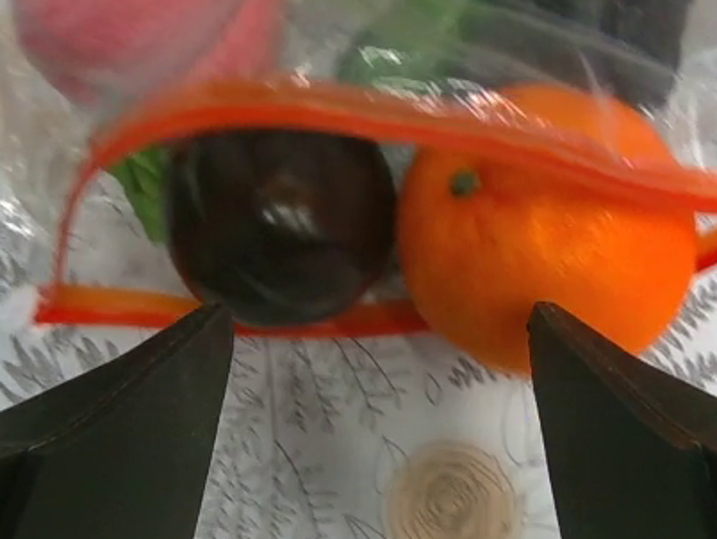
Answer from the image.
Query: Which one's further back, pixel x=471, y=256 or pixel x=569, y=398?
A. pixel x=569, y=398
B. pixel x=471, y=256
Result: B
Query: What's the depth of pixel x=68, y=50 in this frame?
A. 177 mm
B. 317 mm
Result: A
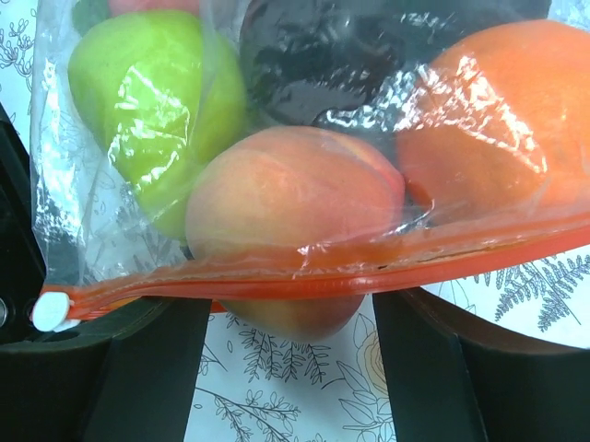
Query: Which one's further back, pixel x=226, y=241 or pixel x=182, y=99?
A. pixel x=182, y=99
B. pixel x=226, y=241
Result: A
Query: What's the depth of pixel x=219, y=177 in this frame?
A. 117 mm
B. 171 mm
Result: A
